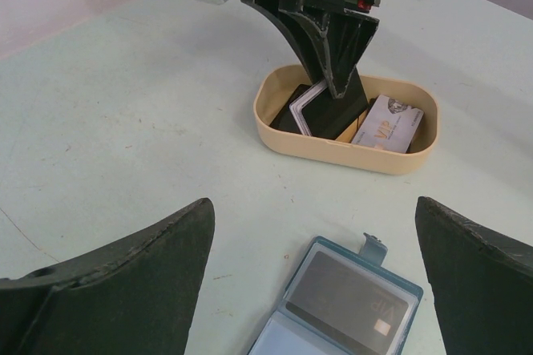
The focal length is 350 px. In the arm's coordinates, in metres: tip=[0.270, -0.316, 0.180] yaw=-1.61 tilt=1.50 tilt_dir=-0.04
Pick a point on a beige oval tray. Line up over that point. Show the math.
Beige oval tray: at (315, 148)
Going straight down, the gripper lands at: (310, 299)
Error right in the image ~ 0.004 m
Error up in the image ~ 0.137 m
Image right, in the arm's axes = (cos(yaw), sin(yaw)) = (cos(-1.61), sin(-1.61)) = (-0.039, -0.999)
Image up, in the arm's axes = (-sin(yaw), cos(yaw)) = (0.999, -0.039)
Move = error right * image right + error up * image up = 0.004 * (-0.039, -0.999) + 0.137 * (0.999, -0.039) = (0.137, -0.009) m
Target = tip + move = (0.270, -0.316) + (0.137, -0.009) = (0.407, -0.325) m
Length of the move = sqrt(0.137**2 + (-0.009)**2) = 0.137 m
Lined up already (within 0.02 m)? 0.137 >= 0.02, so no
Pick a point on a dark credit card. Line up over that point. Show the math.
Dark credit card: at (338, 300)
Going straight down, the gripper lands at: (310, 299)
Error right in the image ~ 0.023 m
Error up in the image ~ -0.002 m
Image right, in the arm's axes = (cos(yaw), sin(yaw)) = (cos(-1.61), sin(-1.61)) = (-0.039, -0.999)
Image up, in the arm's axes = (-sin(yaw), cos(yaw)) = (0.999, -0.039)
Move = error right * image right + error up * image up = 0.023 * (-0.039, -0.999) + (-0.002) * (0.999, -0.039) = (-0.003, -0.023) m
Target = tip + move = (0.270, -0.316) + (-0.003, -0.023) = (0.267, -0.339) m
Length of the move = sqrt((-0.003)**2 + (-0.023)**2) = 0.023 m
Lined up already (within 0.02 m)? 0.023 >= 0.02, so no
